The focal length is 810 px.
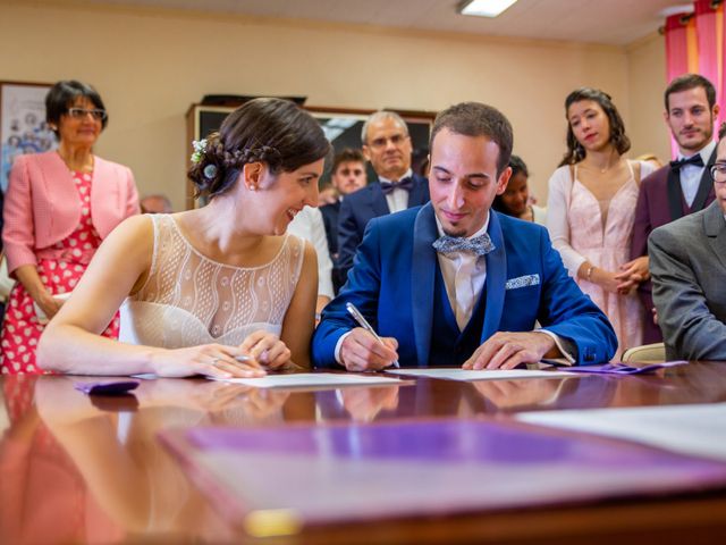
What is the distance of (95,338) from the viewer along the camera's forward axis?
1524mm

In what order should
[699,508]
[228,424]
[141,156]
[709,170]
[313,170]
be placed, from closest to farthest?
[699,508]
[228,424]
[313,170]
[709,170]
[141,156]

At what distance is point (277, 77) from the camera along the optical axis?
6523mm

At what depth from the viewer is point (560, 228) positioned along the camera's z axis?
3.45 meters

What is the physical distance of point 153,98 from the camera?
6.23 metres

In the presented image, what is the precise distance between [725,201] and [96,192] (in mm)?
2274

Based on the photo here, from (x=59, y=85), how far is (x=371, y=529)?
3245 millimetres

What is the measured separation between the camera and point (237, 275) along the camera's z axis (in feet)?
6.31

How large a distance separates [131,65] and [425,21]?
2381mm

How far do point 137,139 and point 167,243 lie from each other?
4654 mm

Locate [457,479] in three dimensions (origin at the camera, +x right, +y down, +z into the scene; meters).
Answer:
(0.05, 0.10, 0.40)

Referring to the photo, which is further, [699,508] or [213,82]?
[213,82]

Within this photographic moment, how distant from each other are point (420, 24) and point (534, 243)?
514 centimetres

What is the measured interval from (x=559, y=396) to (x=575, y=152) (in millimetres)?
2729

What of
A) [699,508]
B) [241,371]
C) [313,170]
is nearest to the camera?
[699,508]

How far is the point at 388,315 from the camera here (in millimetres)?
1953

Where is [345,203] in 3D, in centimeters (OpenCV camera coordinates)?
(-8, -30, 351)

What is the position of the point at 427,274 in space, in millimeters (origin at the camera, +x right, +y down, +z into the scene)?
(151, 4, 1914)

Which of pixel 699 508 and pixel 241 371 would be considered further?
pixel 241 371

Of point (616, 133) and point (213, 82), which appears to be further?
point (213, 82)

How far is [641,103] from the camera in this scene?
7.25m

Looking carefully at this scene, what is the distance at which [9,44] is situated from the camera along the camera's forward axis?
233 inches

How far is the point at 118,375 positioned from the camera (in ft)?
4.79
